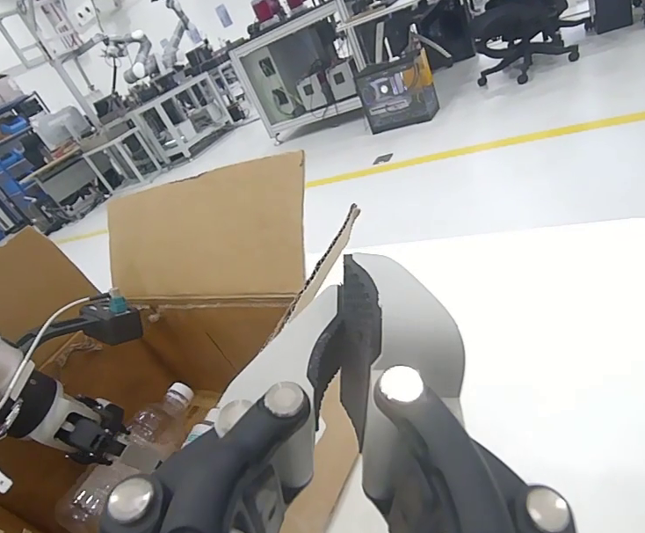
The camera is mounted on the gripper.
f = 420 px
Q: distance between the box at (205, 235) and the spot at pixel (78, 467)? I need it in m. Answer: Just about 0.30 metres.
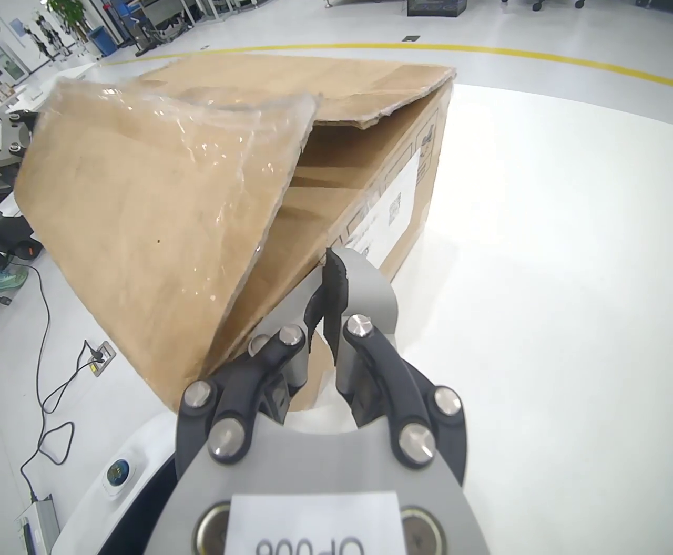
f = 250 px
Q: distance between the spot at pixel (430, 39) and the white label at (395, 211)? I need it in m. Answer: Just about 2.46 metres.
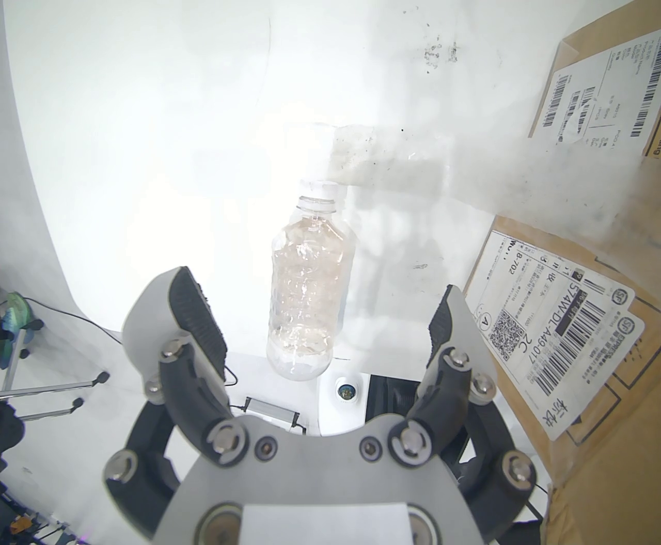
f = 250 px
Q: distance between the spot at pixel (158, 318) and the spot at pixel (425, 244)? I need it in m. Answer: Just about 0.21 metres.
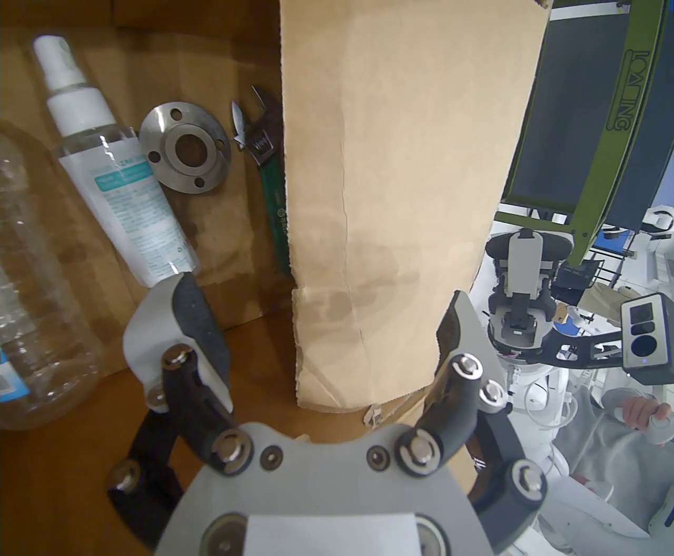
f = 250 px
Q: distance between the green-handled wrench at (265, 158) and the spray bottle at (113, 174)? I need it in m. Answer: Just about 0.10 metres.
